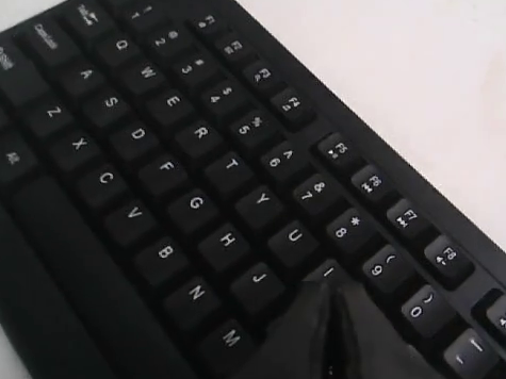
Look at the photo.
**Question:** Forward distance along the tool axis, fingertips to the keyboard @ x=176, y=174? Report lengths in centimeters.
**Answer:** 8.6 cm

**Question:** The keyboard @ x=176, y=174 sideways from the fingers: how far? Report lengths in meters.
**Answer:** 0.055 m left

